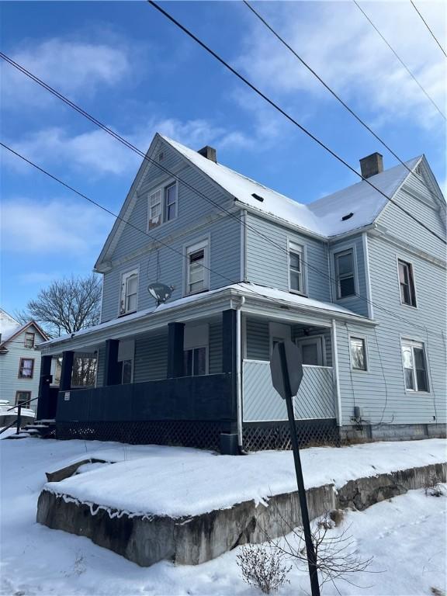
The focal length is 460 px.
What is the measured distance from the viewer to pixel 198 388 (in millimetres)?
10641

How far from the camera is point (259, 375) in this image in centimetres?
1051

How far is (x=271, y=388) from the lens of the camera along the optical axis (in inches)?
420

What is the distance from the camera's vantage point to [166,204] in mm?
17297

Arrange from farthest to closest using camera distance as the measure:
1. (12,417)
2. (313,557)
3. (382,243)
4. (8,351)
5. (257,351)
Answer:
(8,351)
(12,417)
(382,243)
(257,351)
(313,557)

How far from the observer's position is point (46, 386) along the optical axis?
57.7 ft

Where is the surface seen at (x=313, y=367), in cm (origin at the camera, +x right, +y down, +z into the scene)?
(233, 179, 1189)

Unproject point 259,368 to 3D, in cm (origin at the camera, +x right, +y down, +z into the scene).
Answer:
(83, 161, 1057)

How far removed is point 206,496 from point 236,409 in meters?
4.23

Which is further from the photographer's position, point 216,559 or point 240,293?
point 240,293

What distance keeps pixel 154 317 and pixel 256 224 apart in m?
4.33

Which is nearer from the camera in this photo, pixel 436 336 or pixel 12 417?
pixel 436 336

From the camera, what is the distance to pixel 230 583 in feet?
15.3

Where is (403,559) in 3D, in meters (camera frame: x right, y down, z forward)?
(2.11, 3.08, 5.44)

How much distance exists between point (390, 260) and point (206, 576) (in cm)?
1374

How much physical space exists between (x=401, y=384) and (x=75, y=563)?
12617 mm

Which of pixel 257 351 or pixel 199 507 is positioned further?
pixel 257 351

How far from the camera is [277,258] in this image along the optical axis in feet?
47.4

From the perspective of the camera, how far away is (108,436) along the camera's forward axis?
13742 mm

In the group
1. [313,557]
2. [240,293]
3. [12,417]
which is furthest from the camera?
[12,417]

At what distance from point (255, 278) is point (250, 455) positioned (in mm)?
5601

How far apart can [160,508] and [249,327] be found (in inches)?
329

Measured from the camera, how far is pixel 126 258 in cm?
1862
